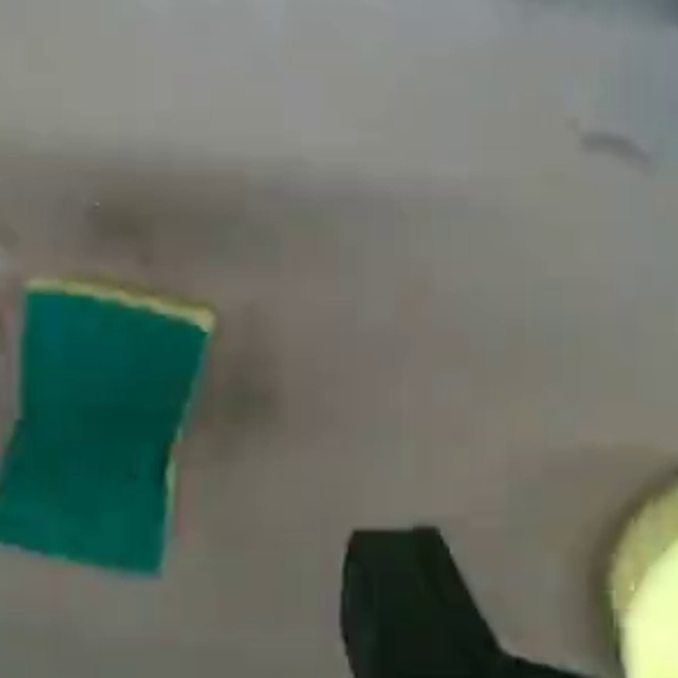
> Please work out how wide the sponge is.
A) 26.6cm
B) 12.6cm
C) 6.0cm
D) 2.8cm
C
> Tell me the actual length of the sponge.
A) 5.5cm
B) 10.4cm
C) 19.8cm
B
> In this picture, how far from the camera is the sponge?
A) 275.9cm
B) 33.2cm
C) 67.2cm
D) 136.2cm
B
